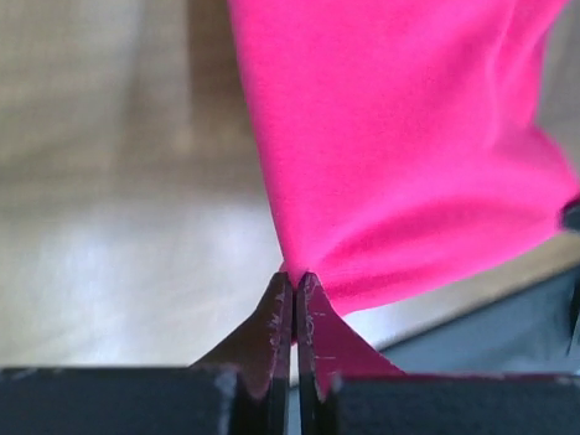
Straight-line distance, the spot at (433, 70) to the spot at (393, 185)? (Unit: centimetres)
approximately 5.7 cm
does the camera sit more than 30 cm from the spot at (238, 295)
no
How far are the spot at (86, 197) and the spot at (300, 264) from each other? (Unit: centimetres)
approximately 8.3 cm
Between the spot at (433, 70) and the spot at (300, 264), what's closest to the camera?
the spot at (300, 264)
